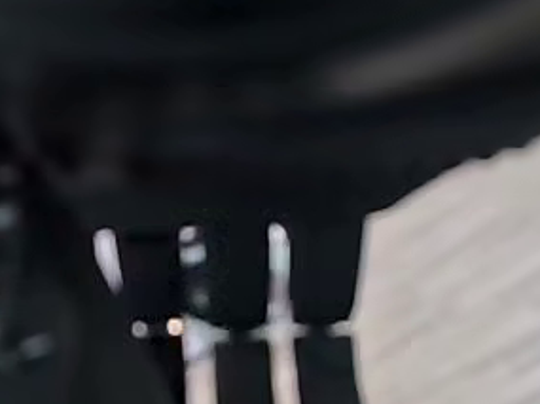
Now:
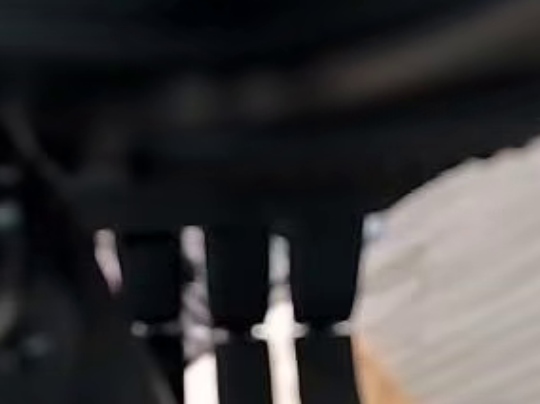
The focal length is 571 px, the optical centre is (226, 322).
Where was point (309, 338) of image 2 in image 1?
moved
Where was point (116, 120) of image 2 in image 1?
on the gripper
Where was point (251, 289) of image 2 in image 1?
moved
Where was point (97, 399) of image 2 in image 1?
on the gripper
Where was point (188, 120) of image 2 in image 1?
on the gripper
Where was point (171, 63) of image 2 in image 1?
on the gripper
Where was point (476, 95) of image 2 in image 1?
on the gripper
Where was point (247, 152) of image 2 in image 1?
on the gripper
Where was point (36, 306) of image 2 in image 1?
on the gripper
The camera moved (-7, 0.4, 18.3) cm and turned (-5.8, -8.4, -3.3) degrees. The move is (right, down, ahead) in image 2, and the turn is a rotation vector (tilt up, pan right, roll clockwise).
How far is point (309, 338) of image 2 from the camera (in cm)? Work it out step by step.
In image 1: it moved, so can't triangulate
Depth by eye ≈ 14.1 cm
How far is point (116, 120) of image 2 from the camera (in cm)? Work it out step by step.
In image 1: it moves with the camera, so can't triangulate
Depth by eye ≈ 6.3 cm
